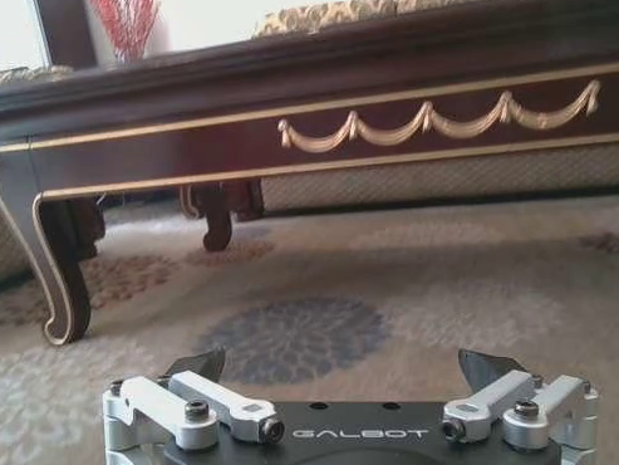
> Compute the depth of the spot at <427, 219> in camera coordinates. A rough figure will do. Tell me briefly.
Its depth is about 170 cm.
> Can you tell me which is farther away, the spot at <286, 255> or the spot at <330, 350>? Tell me briefly.
The more distant is the spot at <286, 255>.
> please estimate depth for the spot at <313, 295>
A rough figure will do. Tell me briefly.
110 cm or so.
> Could you estimate how far the spot at <315, 342> is from the camera? A rough figure will do. Tell me briefly.
87 cm or so.
> How far back from the lens is the spot at <128, 97>? A rough figure will do. Tell me briefly.
Depth: 82 cm.
> Has the spot at <343, 331> got more than 70 cm of space between it and the camera?
yes
> Distance from the spot at <313, 295> to the spot at <427, 219>? A rough figure will do. Tell me briefly.
Roughly 75 cm in a straight line.
